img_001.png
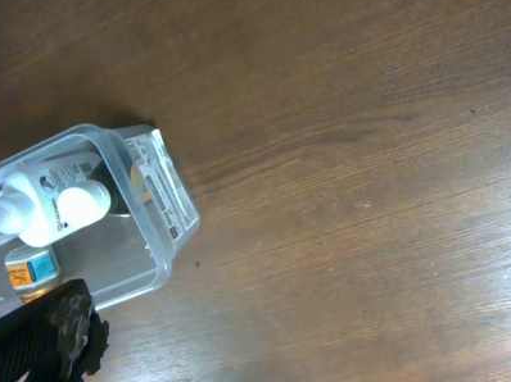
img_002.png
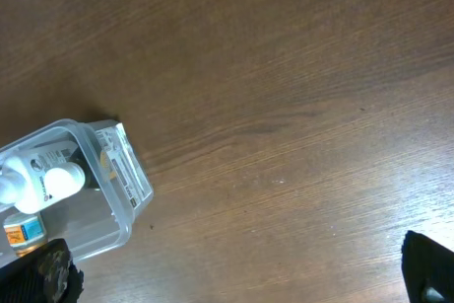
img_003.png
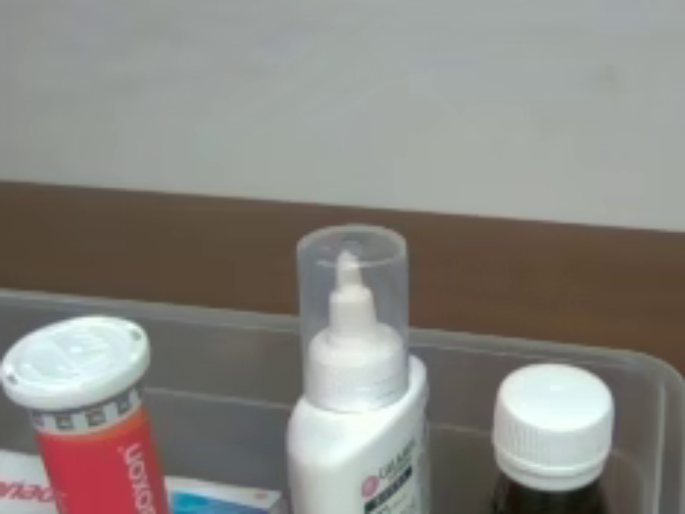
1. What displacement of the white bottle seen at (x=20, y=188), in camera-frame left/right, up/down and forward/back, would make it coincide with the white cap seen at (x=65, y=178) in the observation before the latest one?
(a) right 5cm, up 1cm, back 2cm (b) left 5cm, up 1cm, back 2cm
a
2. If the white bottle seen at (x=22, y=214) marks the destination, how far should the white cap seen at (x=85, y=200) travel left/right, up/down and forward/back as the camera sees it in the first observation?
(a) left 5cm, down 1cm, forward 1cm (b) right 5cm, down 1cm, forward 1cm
a
